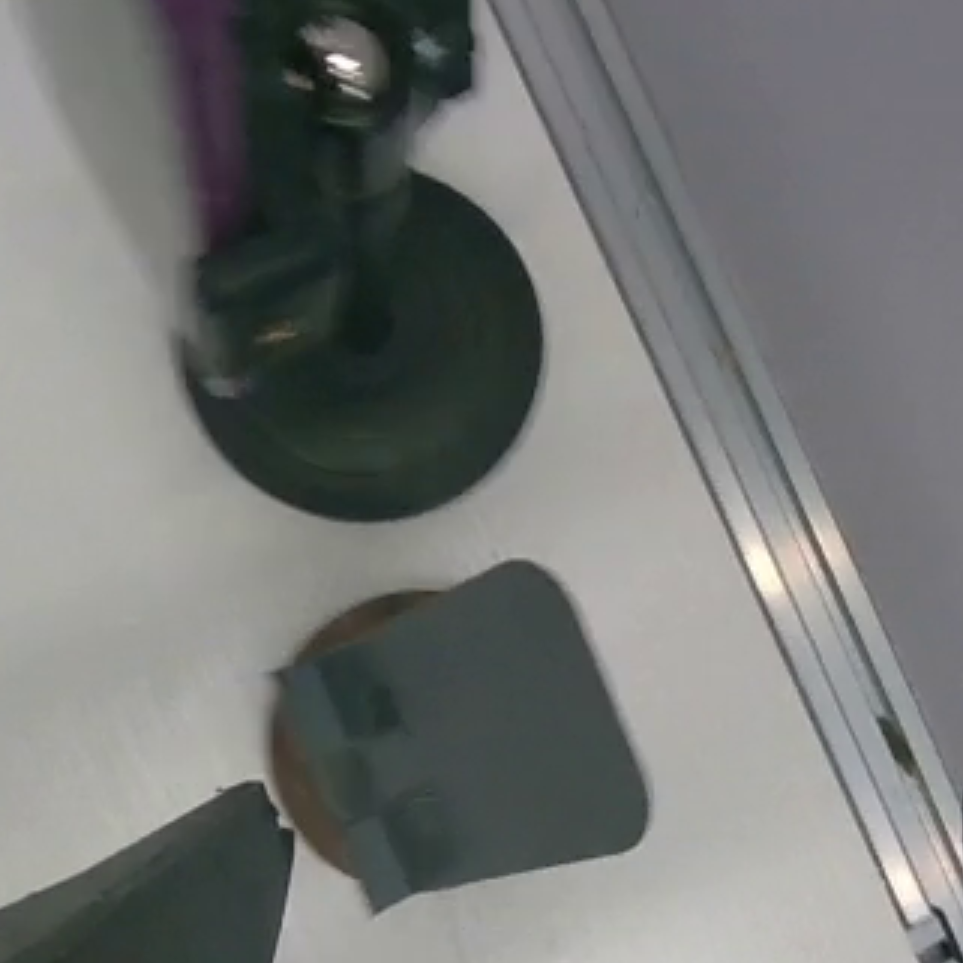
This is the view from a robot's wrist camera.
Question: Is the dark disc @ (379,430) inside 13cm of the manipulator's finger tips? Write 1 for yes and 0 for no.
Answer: 0

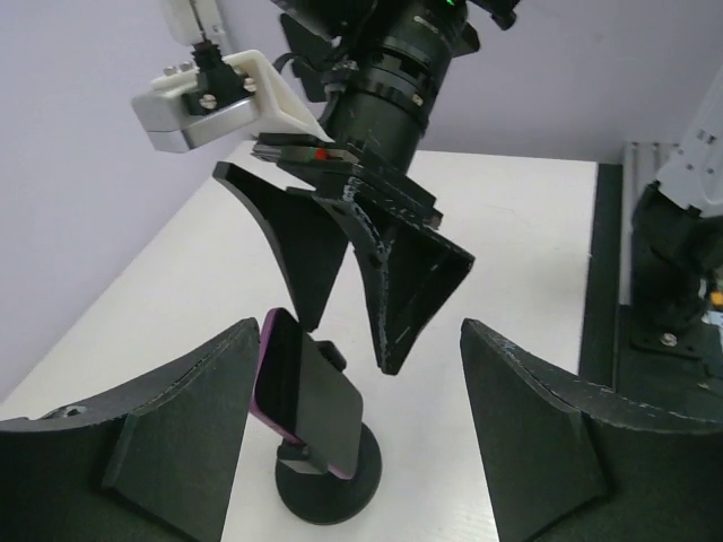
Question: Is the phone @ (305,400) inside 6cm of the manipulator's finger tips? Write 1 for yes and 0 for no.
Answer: 0

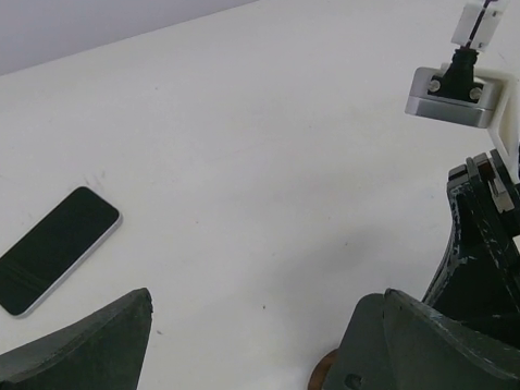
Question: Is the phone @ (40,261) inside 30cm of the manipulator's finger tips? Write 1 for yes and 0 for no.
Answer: 0

